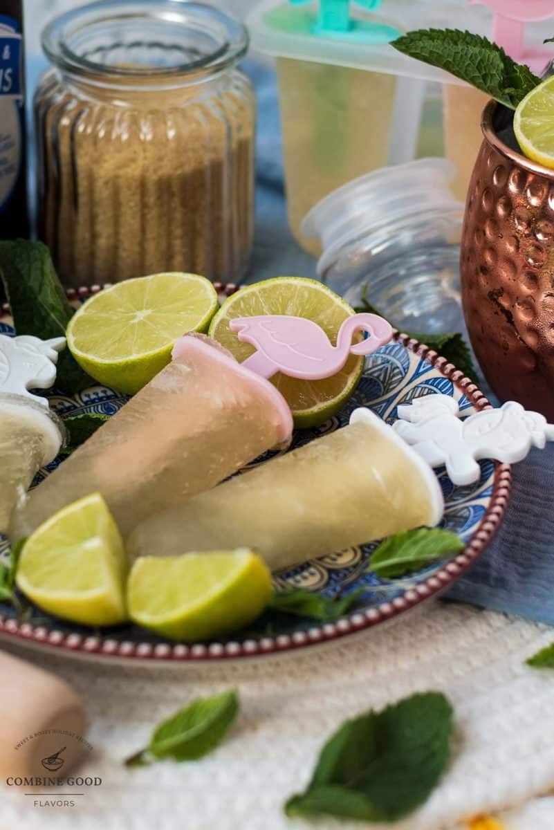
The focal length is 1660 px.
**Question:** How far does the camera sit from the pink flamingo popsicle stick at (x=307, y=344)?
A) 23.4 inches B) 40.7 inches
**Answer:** A) 23.4 inches

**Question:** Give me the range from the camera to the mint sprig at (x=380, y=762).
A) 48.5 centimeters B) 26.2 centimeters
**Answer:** A) 48.5 centimeters

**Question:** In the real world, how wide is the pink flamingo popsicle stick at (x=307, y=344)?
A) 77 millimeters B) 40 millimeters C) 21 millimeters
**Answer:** C) 21 millimeters

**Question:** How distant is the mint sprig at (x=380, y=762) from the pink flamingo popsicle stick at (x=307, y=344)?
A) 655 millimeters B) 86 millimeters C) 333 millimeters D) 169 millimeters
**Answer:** D) 169 millimeters

